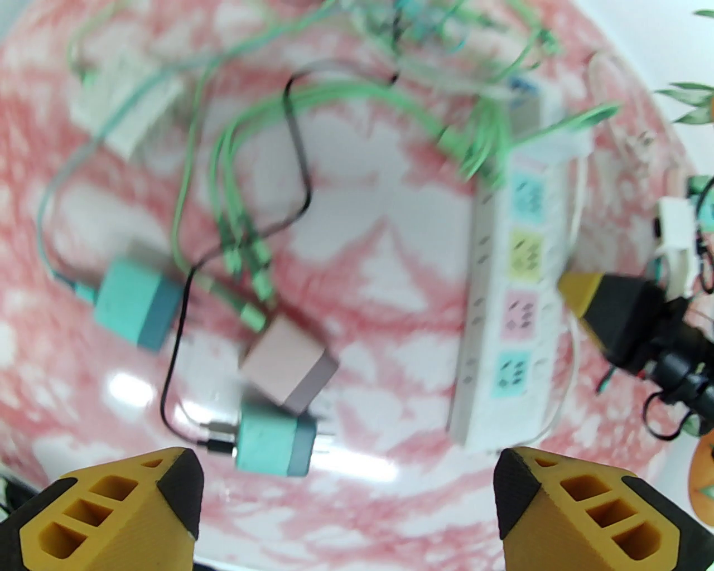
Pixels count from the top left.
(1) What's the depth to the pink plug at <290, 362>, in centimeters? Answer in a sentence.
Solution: That's 20.2 cm.
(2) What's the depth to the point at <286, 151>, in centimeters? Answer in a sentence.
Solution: That's 21.9 cm.
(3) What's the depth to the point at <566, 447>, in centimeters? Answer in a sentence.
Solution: That's 31.9 cm.
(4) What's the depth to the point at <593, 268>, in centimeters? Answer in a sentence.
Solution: That's 30.7 cm.
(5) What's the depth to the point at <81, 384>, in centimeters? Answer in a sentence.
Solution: That's 18.9 cm.
